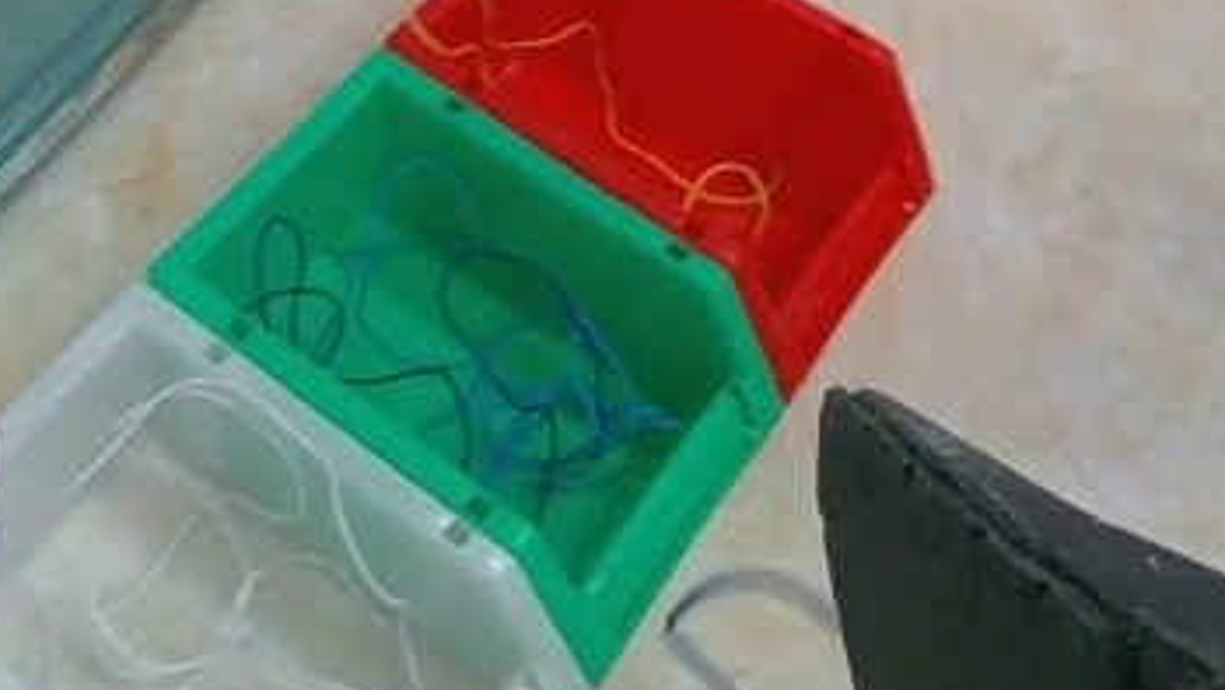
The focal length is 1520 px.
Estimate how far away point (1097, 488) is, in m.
0.54
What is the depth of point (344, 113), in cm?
50.1
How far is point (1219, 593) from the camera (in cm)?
9.4
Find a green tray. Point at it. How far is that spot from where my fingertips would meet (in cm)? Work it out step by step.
Where the fingertips would meet: at (395, 432), depth: about 14.9 cm
Green tray: at (386, 267), depth: about 53.7 cm
Ahead = object depth - fingertip depth = 53.7 - 14.9 = 38.8 cm
Right of the fingertips: about -0.3 cm
Down from the fingertips: about -0.8 cm
Distance = sqrt(ahead^2 + right^2 + down^2) = sqrt(38.8^2 + (-0.3)^2 + (-0.8)^2) = 38.8 cm
